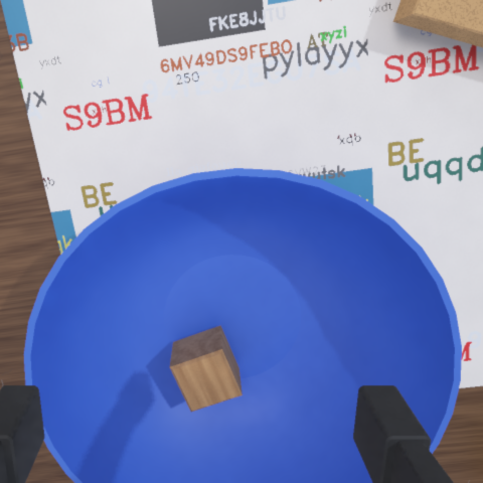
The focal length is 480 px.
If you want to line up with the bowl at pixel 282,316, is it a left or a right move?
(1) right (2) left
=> 1
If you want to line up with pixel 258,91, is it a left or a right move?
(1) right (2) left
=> 1
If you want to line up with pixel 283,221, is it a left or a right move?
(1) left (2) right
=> 2
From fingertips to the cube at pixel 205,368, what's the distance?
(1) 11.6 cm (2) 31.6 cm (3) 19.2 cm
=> 1
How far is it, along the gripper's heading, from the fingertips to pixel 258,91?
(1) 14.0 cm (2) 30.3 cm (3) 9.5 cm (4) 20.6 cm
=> 1
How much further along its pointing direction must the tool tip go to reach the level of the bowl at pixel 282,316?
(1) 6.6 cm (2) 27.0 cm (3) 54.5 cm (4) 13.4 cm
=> 4
